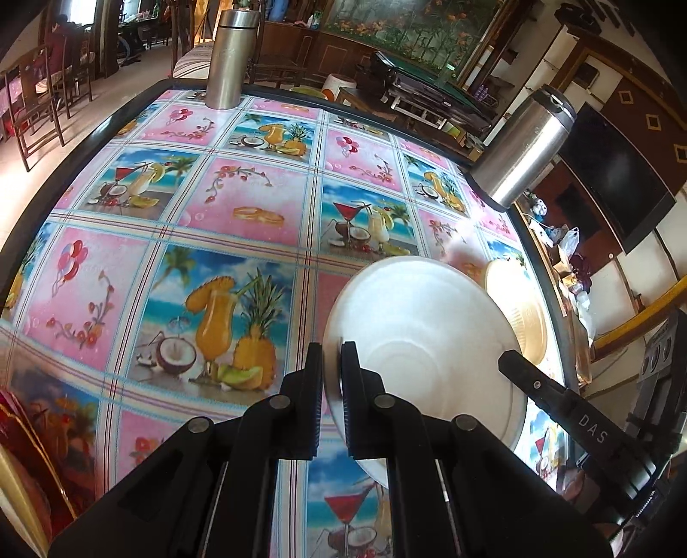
Operator: Depth reading at the surface at (146, 219)? Round it.
Robot: 22 cm
Operator: Find the depth of the surface at (323, 122). Round it.
Robot: 42 cm
Operator: Along the viewing direction, how far away is the surface at (421, 171)? Round it.
Robot: 43 cm
Operator: Which lies at a shorter distance from the camera: the surface at (437, 397) or the surface at (396, 129)?
Robot: the surface at (437, 397)
Operator: How far off is the surface at (116, 241) from the surface at (323, 122)? Round it.
Robot: 39 cm
Operator: Next, the distance between the surface at (421, 171) and the surface at (437, 397). Round it.
Robot: 40 cm
Operator: How far from the surface at (199, 95) is the surface at (396, 129)? Round it.
Robot: 42 cm
